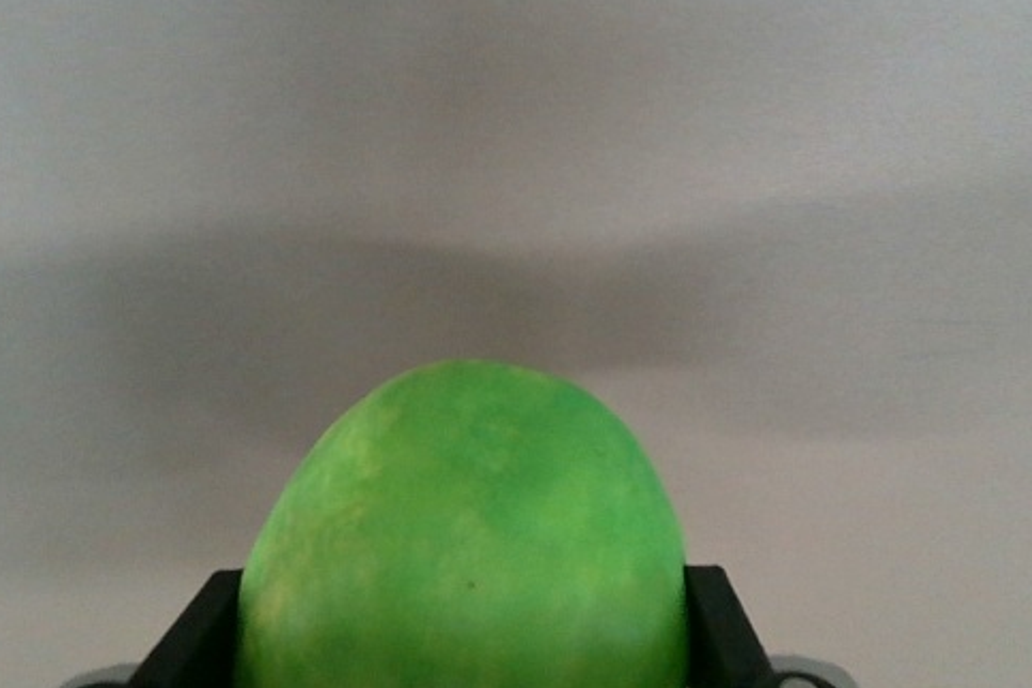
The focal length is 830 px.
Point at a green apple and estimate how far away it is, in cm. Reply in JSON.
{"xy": [464, 586], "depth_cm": 11.8}
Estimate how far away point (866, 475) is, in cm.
25.9
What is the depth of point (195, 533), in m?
0.292
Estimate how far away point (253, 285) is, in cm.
24.1
